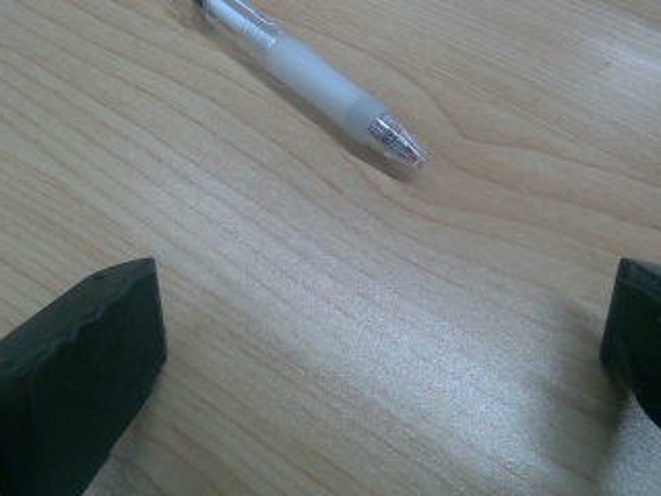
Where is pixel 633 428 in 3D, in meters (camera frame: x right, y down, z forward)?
(0.063, 0.038, 0.092)

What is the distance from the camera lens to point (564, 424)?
0.092 m

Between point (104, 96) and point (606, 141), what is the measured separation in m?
0.144

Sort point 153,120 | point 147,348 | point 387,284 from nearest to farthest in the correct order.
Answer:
point 147,348 → point 387,284 → point 153,120

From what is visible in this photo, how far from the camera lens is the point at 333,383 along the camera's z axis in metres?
0.097

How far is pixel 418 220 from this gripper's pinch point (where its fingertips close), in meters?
0.017

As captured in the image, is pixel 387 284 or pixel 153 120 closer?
pixel 387 284

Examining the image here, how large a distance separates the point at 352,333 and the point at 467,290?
1.14 inches

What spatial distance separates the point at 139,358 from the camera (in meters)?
0.077

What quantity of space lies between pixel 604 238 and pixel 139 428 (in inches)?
4.54

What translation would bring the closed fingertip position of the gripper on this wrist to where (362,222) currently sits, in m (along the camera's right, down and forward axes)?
(-0.004, -0.013, 0.000)

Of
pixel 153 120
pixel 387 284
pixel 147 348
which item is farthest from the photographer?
pixel 153 120

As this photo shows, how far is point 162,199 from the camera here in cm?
11.7

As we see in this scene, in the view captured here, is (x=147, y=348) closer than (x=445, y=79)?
Yes

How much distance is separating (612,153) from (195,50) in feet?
0.413

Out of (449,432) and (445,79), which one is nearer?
(449,432)

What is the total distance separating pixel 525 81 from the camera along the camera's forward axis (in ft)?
0.431

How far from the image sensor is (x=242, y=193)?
0.117 meters

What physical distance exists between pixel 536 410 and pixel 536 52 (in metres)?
0.106

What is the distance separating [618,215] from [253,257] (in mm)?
92

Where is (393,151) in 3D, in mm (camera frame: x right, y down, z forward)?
(16, -24, 114)

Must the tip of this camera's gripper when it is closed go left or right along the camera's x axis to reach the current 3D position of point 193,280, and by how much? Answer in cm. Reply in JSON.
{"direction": "left", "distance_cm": 4.4}

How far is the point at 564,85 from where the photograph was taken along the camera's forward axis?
5.13 inches

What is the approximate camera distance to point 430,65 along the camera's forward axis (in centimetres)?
13.6

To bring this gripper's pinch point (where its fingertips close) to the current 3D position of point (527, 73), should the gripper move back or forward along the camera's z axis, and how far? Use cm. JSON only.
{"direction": "forward", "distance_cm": 2.1}

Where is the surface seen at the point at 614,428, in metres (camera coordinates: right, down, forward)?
(0.059, 0.038, 0.092)

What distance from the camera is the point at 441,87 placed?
13.1 cm
